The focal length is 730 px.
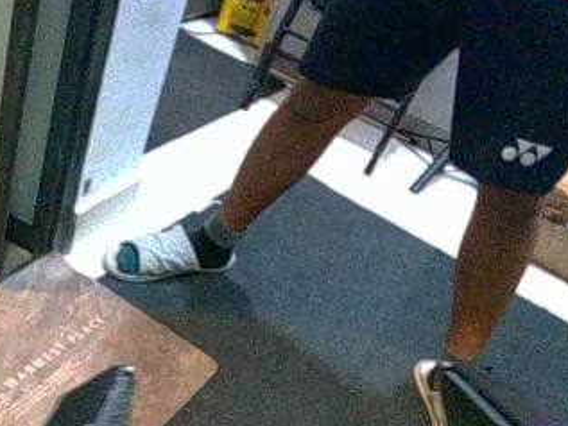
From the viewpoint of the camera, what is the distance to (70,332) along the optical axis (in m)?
1.11

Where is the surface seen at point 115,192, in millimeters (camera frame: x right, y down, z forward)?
(-311, -37, 1318)

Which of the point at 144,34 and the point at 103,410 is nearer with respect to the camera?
the point at 103,410

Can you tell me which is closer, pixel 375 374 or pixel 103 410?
pixel 103 410

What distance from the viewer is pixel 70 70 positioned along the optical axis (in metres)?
1.06

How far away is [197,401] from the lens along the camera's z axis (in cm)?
108.5

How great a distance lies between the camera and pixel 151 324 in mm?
1185

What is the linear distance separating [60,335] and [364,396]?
524 millimetres

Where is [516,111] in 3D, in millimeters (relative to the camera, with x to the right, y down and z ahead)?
(295, -126, 978)

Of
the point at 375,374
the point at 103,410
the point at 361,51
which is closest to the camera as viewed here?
the point at 103,410

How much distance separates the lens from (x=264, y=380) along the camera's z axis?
46.33 inches

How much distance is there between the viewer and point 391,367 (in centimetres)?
132.3

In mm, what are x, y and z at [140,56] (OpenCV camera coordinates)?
(-235, -253, 1187)

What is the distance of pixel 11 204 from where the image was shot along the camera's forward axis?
117.9cm

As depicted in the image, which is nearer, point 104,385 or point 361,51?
point 104,385

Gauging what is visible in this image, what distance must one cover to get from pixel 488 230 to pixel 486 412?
107.8 centimetres

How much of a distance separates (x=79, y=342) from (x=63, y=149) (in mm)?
306

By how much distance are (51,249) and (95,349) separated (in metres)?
0.23

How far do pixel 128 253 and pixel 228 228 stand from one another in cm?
18.5

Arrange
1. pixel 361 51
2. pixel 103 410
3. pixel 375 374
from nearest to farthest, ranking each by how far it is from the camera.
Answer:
1. pixel 103 410
2. pixel 361 51
3. pixel 375 374

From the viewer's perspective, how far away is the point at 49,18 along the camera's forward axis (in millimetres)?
1001

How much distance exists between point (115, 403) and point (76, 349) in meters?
1.04

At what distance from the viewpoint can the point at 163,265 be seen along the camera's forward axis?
1.27 m
